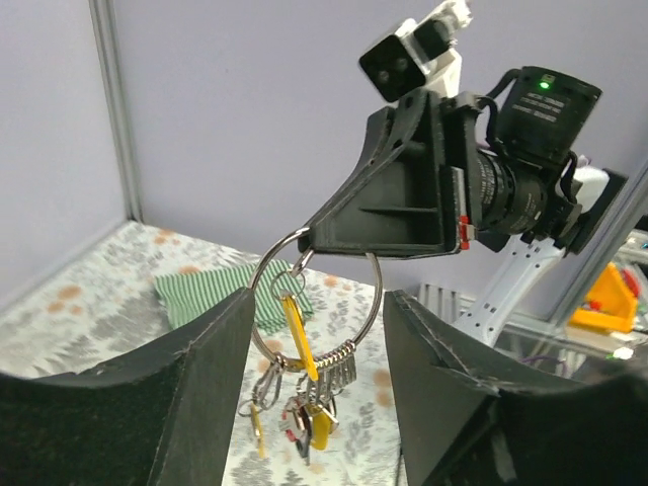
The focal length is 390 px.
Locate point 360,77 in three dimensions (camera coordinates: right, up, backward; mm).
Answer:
(62, 307, -704)

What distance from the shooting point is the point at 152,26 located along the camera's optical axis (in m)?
0.75

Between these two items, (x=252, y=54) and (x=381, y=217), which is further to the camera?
(x=252, y=54)

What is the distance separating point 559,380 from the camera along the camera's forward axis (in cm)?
6.7

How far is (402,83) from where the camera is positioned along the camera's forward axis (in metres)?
0.28

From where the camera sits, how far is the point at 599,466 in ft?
0.13

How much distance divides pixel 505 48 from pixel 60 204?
86.8 centimetres

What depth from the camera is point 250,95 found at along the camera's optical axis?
30.45 inches

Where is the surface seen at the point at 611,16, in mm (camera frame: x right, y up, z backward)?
(416, 339, -570)

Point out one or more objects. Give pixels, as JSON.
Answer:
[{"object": "keys", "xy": [300, 406]}, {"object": "keyring", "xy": [380, 295]}, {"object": "yellow key", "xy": [295, 334]}]

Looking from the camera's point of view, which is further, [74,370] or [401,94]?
[74,370]

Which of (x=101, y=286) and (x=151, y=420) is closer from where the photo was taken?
(x=151, y=420)

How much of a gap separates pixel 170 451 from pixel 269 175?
81.6 centimetres

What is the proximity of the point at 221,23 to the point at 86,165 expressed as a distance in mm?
408

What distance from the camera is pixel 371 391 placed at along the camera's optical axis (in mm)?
652

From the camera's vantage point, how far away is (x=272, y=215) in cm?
91.2

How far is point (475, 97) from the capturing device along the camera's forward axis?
0.766ft

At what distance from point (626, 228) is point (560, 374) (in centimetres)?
30.0
